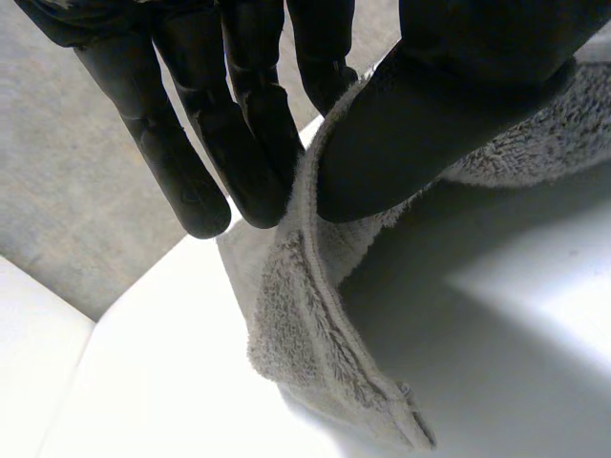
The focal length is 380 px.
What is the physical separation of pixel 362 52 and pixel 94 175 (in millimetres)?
504

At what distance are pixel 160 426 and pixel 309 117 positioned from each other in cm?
54.9

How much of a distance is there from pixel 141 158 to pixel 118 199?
0.256 feet

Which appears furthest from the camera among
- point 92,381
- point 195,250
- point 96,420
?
point 195,250

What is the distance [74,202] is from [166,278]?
0.686 ft

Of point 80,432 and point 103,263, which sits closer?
point 80,432

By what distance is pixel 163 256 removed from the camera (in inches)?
25.82

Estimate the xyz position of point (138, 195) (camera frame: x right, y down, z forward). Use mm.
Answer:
(-279, -62, 622)

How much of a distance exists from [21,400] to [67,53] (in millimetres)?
467

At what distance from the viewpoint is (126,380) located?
0.36m

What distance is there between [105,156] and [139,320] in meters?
0.28

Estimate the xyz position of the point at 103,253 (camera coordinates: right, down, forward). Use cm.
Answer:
(-34.2, 3.6, 62.8)

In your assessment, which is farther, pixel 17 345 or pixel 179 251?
pixel 179 251

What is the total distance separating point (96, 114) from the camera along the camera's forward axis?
574 millimetres

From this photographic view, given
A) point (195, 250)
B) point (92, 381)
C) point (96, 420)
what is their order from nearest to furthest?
point (96, 420) < point (92, 381) < point (195, 250)

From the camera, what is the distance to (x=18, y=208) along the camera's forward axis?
574 millimetres

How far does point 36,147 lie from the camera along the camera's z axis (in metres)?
0.56

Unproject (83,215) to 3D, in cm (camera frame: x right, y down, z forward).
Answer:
(-36.2, -2.8, 60.4)

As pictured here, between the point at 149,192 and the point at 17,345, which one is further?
the point at 149,192

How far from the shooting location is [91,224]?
2.005 ft

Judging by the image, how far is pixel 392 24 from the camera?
2.229 feet

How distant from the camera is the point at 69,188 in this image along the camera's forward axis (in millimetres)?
588

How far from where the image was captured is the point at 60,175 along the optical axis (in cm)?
58.0
